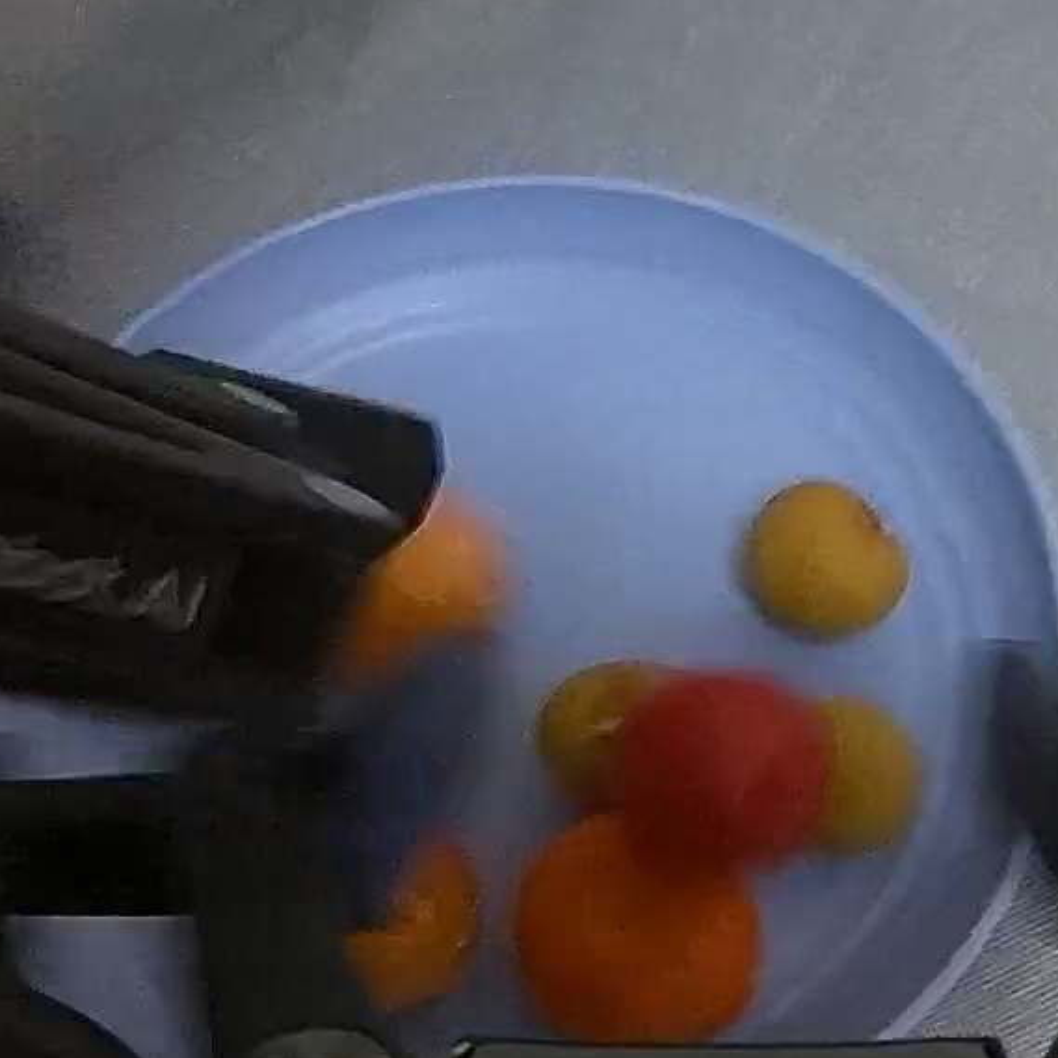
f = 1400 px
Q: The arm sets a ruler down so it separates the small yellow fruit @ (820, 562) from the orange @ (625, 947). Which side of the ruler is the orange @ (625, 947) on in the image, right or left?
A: Left.
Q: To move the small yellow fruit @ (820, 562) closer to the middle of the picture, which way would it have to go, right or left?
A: Left.
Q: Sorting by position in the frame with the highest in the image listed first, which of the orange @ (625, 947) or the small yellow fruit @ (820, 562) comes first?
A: The small yellow fruit.
